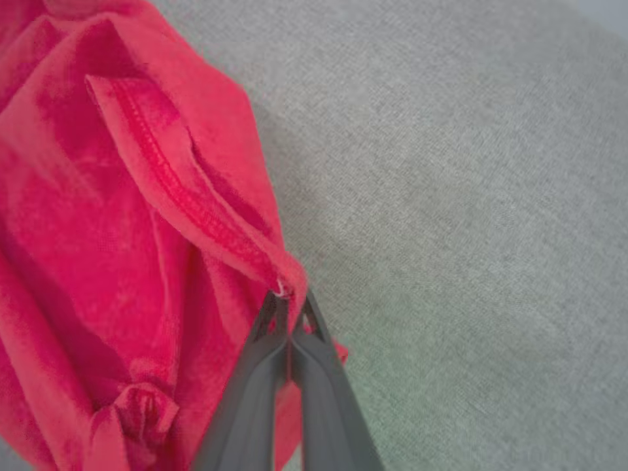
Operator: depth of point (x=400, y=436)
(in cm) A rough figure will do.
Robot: Roughly 14 cm.
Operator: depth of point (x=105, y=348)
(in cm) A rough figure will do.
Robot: Roughly 13 cm.
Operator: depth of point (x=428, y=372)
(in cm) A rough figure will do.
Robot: Roughly 15 cm.
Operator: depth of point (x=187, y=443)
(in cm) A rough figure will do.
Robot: Roughly 12 cm.
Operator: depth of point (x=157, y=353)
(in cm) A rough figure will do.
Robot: Roughly 12 cm.
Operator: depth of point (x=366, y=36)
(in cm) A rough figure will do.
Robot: Roughly 19 cm.
